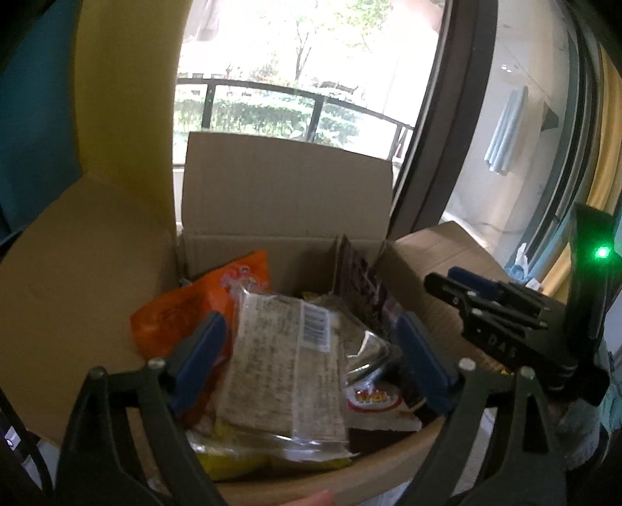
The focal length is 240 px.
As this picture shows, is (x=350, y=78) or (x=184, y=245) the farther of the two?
(x=350, y=78)

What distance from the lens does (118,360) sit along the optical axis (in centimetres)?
9.6

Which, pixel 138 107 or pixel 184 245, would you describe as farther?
pixel 184 245

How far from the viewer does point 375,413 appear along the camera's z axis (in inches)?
6.75

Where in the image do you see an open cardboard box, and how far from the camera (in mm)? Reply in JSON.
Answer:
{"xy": [288, 187], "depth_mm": 258}

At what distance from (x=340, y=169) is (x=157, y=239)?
219 mm

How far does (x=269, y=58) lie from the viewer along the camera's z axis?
119.3 cm

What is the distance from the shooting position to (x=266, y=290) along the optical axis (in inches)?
8.88

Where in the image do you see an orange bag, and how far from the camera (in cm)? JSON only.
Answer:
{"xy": [194, 308], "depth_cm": 15.5}

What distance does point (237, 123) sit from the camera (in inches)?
55.70

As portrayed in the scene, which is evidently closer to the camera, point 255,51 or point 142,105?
point 142,105

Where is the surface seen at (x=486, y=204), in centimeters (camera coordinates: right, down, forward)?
(156.2, -41.1, 163.7)

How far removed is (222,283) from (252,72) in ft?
5.352

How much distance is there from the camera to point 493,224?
1.589 meters

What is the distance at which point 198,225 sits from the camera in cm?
23.0

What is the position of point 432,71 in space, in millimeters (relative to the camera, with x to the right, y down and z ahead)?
(183, -267, 242)

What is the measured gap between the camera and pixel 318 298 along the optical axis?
12.01 inches

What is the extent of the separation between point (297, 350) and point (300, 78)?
1762 millimetres

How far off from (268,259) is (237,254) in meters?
0.037
